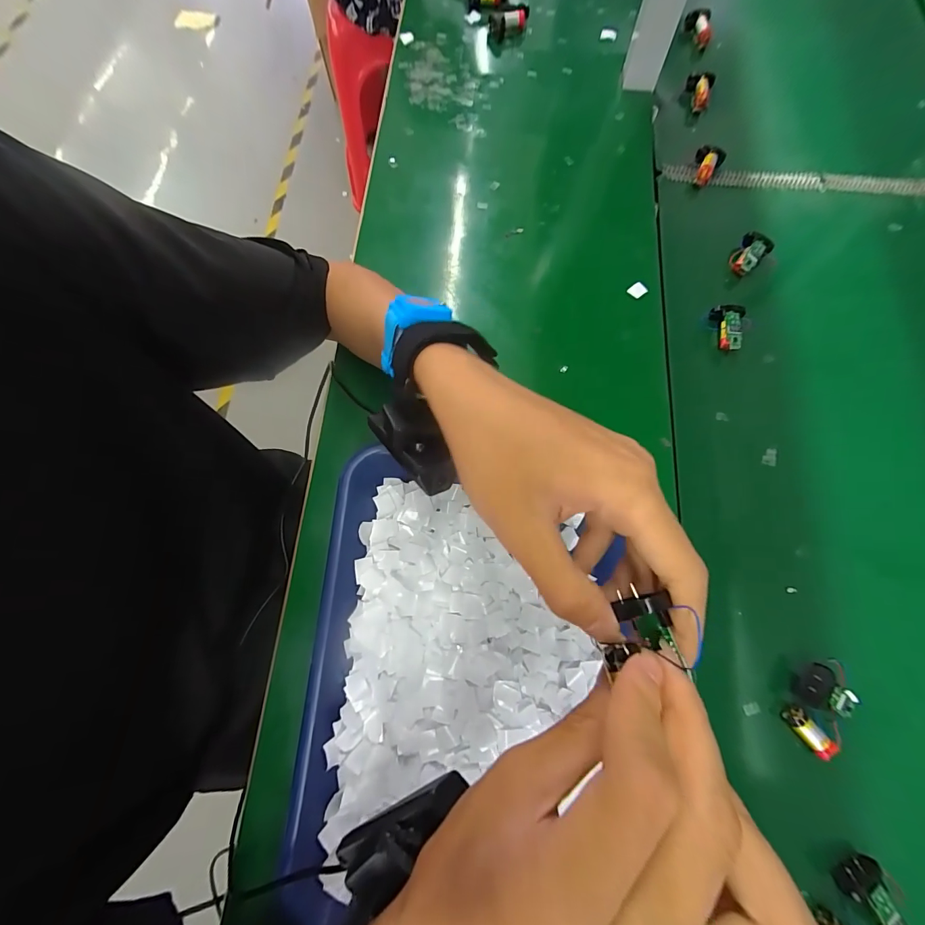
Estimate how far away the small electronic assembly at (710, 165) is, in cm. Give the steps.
Edge pixels: (718, 147), (693, 185)
Actual span: about 5.5 cm
Span in pixels = sqrt((718 - 693)^2 + (185 - 147)^2) = 45 px
Focal length: about 400 px
Depth = focal length * actual span / span in pixels = 400 * 5.5 / 45 = 48.9 cm
